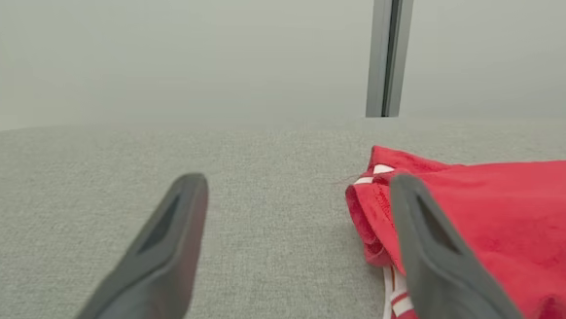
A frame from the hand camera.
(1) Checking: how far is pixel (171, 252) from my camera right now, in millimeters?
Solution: 82
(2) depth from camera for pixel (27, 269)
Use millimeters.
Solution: 319
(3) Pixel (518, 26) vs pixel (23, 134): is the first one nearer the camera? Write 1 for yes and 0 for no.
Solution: 0
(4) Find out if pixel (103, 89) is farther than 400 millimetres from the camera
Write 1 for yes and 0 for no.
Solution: 1
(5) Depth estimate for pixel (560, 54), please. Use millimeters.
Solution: 844
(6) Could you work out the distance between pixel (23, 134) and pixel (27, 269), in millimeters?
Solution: 279
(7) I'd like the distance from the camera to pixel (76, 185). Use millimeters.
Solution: 419
